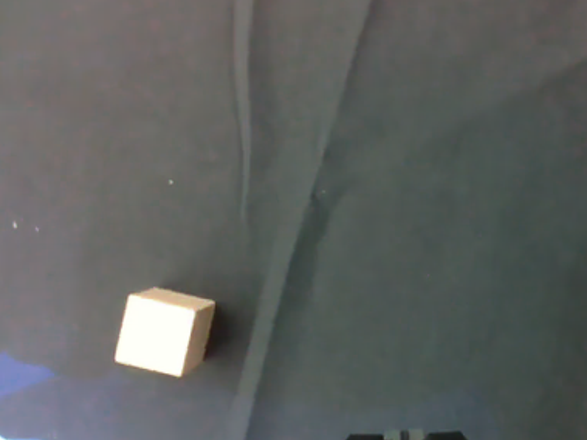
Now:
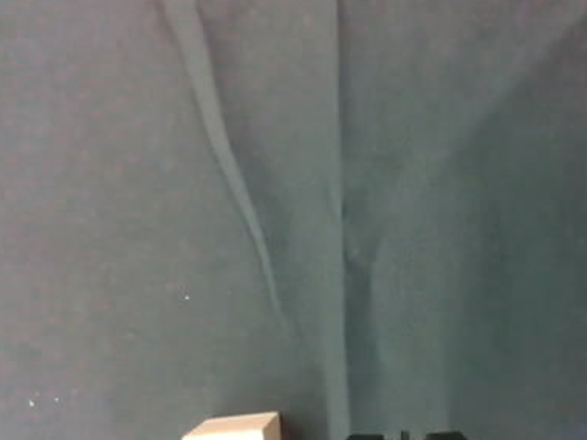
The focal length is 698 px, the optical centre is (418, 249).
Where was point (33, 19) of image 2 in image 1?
out of view
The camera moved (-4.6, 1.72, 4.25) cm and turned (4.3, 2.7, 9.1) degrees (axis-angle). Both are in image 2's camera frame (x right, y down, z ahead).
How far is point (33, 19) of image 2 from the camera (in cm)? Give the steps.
Same point in image 1: out of view, so can't triangulate
Estimated depth ≈ 28.8 cm
